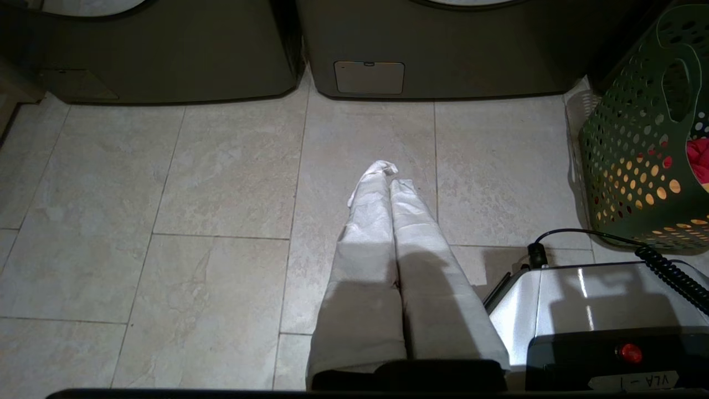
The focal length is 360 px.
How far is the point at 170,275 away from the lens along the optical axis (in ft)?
2.92

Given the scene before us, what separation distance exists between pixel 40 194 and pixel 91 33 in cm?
49.5

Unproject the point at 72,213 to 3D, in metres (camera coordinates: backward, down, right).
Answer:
(-0.975, 0.032, -0.751)

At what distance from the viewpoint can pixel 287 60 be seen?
36.64 inches

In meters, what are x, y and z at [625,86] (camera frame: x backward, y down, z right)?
(-0.722, -0.234, 0.562)

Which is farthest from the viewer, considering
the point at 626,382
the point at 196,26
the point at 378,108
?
the point at 378,108

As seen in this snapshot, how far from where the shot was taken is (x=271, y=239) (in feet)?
2.95

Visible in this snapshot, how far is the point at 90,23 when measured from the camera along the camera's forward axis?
788 millimetres

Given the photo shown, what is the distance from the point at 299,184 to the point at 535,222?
59.6 cm

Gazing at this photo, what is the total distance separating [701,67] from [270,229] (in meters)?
0.87

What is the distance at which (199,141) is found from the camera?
1022 millimetres

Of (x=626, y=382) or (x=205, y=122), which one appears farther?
(x=205, y=122)

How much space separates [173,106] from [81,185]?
334mm

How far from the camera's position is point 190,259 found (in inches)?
35.38

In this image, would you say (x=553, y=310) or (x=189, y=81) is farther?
(x=189, y=81)

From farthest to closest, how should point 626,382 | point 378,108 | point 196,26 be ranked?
point 378,108 > point 196,26 > point 626,382

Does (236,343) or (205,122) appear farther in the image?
(205,122)

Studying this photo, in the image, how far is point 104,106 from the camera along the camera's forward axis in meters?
1.09

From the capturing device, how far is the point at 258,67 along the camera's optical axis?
0.91m

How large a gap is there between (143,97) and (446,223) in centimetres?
91.5

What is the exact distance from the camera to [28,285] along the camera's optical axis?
3.004 feet

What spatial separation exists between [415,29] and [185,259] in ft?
2.50

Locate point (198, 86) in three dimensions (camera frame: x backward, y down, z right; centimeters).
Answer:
(-98.4, -31.3, -41.4)
